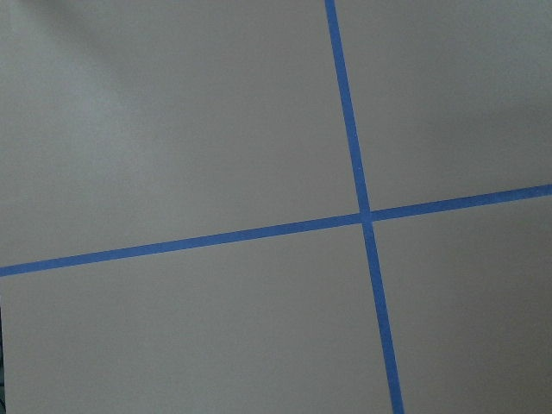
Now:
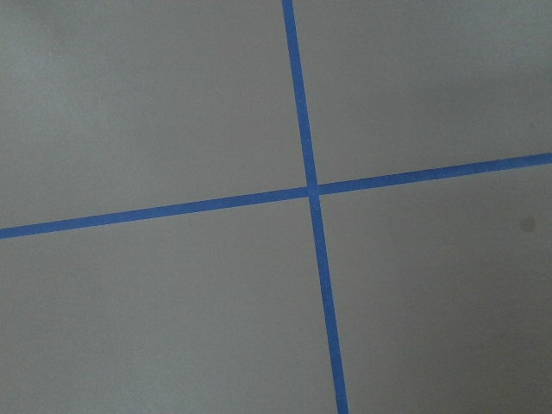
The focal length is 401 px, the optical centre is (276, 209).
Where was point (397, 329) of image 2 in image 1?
[457, 358]
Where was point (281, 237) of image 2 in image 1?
[335, 264]
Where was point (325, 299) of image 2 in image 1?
[381, 326]
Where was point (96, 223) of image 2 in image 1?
[152, 251]
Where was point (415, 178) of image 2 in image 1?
[469, 203]
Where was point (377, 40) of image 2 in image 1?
[425, 70]
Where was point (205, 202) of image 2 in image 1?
[259, 229]
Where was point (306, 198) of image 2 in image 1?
[359, 225]
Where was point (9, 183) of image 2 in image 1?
[70, 213]
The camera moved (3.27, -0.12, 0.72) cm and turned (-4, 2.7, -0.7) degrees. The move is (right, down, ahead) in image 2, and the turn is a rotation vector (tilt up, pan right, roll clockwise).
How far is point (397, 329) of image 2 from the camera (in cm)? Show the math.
Same point in image 1: (457, 358)
Lens distortion: small
Without the rotation = (457, 358) rotated by (4, -2.7, 0.7) degrees = (429, 326)
Parallax in x = 429 - 397 = 32 px
Pixels from centre = 429 - 276 = 153 px
Depth = (focal length · move right - pixels from centre · move ahead) / parallax = (401 · 3.27 - 153 · 0.72) / 32 = (1311.27 - 110.16) / 32 = 1201.11 / 32 = 37.5 cm
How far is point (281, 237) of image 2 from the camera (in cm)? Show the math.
Same point in image 1: (335, 264)
Lens distortion: small
Without the rotation = (335, 264) rotated by (4, -2.7, 0.7) degrees = (315, 236)
Parallax in x = 315 - 281 = 34 px
Pixels from centre = 315 - 276 = 39 px
Depth = (focal length · move right - pixels from centre · move ahead) / parallax = (401 · 3.27 - 39 · 0.72) / 34 = (1311.27 - 28.08) / 34 = 1283.19 / 34 = 37.7 cm
